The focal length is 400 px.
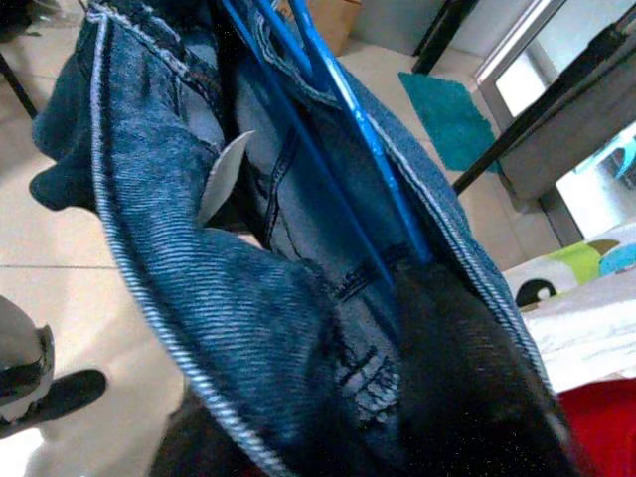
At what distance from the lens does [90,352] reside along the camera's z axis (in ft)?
2.503

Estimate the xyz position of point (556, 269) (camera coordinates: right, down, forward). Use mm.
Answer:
(387, 61, 643)

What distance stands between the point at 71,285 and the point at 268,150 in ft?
2.627

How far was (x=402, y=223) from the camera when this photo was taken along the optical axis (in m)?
0.101

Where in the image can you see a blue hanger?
(362, 123)

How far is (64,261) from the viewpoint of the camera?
0.817m

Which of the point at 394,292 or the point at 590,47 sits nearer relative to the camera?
the point at 394,292

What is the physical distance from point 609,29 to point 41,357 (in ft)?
2.612

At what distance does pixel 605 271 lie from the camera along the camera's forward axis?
57.1cm

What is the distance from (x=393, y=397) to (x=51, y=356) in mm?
559

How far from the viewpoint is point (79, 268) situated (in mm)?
821

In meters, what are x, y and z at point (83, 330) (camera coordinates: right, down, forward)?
(-0.453, 0.191, 0.776)

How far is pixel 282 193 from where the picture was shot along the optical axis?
17.0cm

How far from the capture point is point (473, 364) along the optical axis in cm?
6.3

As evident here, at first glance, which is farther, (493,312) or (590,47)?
(590,47)

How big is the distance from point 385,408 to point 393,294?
0.087 ft

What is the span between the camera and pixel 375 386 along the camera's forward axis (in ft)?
0.319
